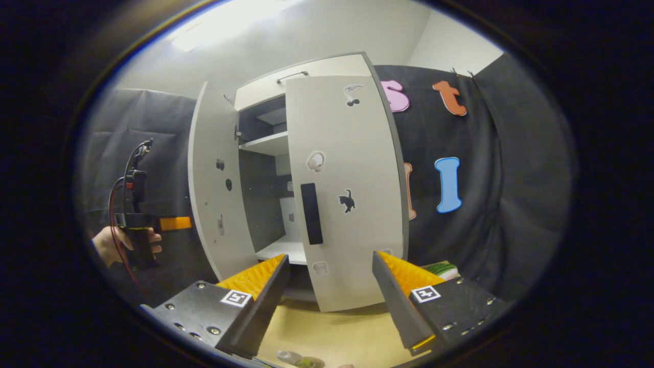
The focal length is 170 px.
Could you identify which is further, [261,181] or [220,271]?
[261,181]

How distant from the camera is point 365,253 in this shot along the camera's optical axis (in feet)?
1.06

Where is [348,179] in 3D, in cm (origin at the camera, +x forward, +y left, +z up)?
(32.1, -4.1, 1.9)

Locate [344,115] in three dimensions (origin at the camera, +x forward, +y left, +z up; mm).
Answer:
(319, -36, 177)

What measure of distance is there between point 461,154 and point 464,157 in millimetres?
28

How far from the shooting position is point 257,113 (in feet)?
1.85

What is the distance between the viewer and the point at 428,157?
702mm

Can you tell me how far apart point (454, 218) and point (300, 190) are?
87.6 centimetres

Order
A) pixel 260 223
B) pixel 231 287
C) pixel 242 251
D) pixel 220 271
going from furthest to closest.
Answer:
pixel 260 223, pixel 242 251, pixel 220 271, pixel 231 287

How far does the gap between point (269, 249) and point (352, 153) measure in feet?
1.73

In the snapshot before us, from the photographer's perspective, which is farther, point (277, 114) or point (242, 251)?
point (277, 114)

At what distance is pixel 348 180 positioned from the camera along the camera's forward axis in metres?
0.32

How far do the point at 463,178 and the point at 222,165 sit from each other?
108.4cm

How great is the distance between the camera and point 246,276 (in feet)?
0.32

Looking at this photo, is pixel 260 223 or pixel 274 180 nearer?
pixel 260 223

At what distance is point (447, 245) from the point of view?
72.1 centimetres

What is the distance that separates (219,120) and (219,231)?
1.257 feet

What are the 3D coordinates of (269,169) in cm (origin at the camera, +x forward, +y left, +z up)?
(69.5, 26.0, 9.1)

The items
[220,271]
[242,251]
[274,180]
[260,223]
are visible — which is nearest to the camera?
[220,271]

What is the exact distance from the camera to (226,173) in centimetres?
43.4

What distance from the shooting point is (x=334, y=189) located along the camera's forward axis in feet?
1.05

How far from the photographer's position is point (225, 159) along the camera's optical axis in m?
0.43

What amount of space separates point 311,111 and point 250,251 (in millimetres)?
524
